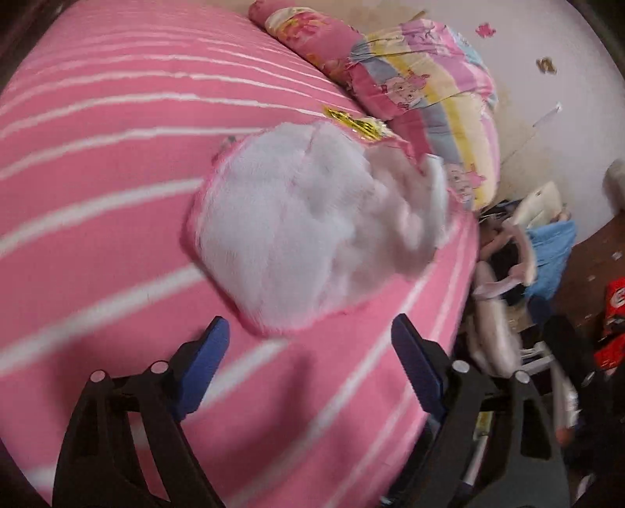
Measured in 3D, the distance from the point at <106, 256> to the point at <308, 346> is 14.8 centimetres.
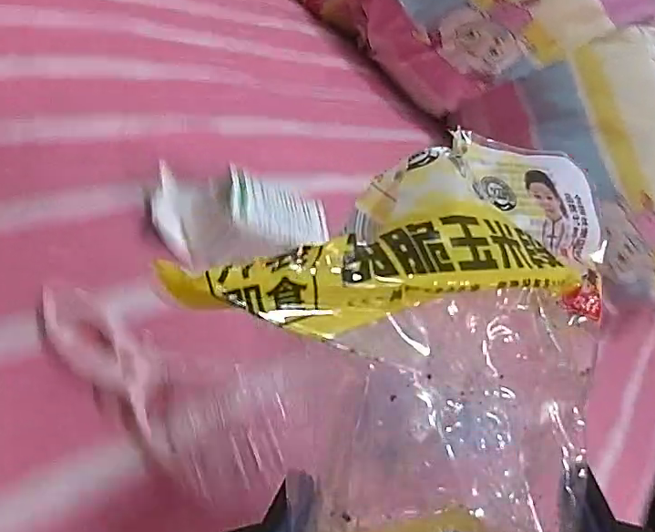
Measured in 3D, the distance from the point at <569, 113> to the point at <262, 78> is 33.3 centimetres.
